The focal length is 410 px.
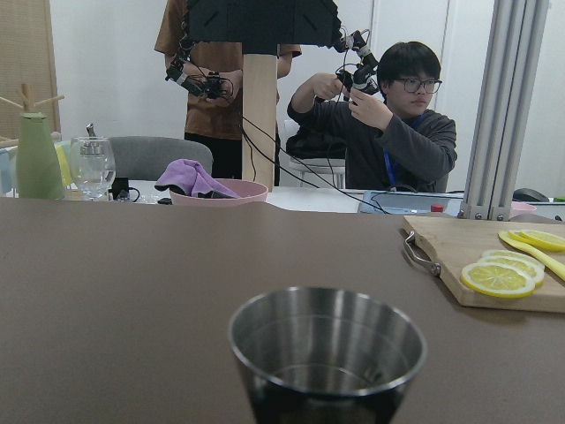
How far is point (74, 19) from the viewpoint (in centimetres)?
232.2

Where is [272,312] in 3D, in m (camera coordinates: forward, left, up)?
(0.118, 0.003, -0.028)

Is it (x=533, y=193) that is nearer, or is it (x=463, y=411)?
(x=463, y=411)

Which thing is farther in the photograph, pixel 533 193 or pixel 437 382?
pixel 533 193

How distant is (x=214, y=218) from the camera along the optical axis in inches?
23.36

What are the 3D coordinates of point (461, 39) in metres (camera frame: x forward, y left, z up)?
(2.324, -1.011, 0.993)

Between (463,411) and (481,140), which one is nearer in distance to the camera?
(463,411)

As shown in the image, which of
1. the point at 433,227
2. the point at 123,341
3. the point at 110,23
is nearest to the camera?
the point at 123,341

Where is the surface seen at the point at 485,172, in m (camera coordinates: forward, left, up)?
(0.597, -0.295, 0.061)

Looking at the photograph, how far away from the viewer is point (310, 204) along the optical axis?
1125 mm

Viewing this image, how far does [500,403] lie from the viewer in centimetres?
24.6

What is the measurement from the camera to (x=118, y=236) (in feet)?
1.67

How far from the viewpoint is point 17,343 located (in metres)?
0.29

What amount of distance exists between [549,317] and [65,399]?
1.216 feet

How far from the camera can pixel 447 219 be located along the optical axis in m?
0.57

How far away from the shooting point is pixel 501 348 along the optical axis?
303mm

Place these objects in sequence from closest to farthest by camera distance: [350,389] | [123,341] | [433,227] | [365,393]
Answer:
[365,393] → [350,389] → [123,341] → [433,227]

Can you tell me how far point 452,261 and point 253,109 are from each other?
0.89 meters

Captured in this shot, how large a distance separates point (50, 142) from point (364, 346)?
0.78 metres

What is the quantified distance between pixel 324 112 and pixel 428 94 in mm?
342

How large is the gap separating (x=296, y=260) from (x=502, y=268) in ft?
0.67

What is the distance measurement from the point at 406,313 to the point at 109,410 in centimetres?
23.5

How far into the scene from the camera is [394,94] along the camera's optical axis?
1322 mm
